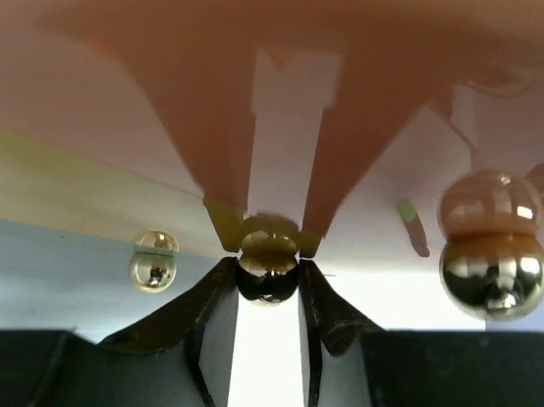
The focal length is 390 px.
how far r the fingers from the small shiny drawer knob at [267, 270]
0.021 m.

